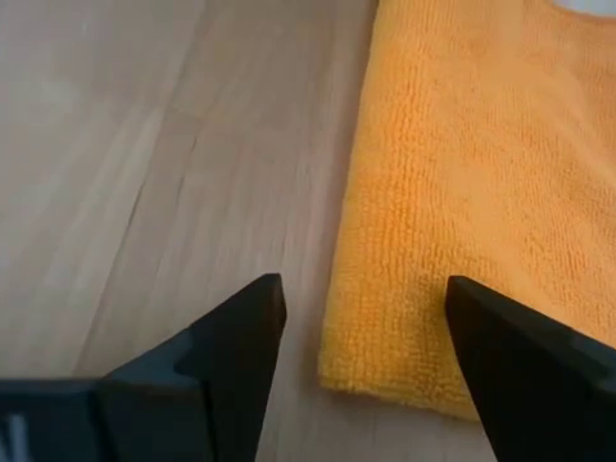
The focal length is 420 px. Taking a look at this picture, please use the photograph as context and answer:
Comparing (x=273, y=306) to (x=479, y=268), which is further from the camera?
(x=479, y=268)

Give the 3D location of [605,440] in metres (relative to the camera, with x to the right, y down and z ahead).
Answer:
(0.039, 0.027, 0.053)

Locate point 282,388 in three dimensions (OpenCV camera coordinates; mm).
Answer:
(-6, 37, 97)

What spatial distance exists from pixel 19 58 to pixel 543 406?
0.131 metres

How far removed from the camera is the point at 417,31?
148 mm

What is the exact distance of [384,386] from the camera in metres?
0.099

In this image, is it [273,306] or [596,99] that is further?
[596,99]

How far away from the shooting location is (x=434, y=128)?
13.5 centimetres

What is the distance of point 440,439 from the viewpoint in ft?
0.354

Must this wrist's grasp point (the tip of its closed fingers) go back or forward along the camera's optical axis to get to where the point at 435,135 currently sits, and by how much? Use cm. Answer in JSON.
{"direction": "forward", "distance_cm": 2.6}

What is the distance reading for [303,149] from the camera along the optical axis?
0.122 metres

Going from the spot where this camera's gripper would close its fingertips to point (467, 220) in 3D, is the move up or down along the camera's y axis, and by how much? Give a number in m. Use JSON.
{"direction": "up", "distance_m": 0.022}

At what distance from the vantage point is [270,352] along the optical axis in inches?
3.71

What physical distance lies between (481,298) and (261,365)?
0.162 feet

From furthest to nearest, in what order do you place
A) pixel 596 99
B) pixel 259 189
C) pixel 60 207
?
pixel 596 99 → pixel 259 189 → pixel 60 207

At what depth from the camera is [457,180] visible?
132mm

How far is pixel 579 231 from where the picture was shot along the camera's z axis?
0.148 m

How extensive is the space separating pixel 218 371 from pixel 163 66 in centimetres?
8.5

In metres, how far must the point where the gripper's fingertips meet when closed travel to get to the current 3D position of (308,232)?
0.023

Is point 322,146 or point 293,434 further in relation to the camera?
point 322,146

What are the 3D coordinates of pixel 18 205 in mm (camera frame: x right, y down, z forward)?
(-61, -5, 88)

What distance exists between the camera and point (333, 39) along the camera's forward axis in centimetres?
14.1

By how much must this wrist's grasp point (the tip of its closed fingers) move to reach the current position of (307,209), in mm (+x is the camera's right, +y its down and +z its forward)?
(-13, -25, 6)

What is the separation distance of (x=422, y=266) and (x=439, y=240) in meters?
0.010

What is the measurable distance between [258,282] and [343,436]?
0.042 m

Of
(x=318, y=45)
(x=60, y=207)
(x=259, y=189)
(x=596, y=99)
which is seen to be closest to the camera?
(x=60, y=207)

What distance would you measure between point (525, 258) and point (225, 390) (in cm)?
10.9
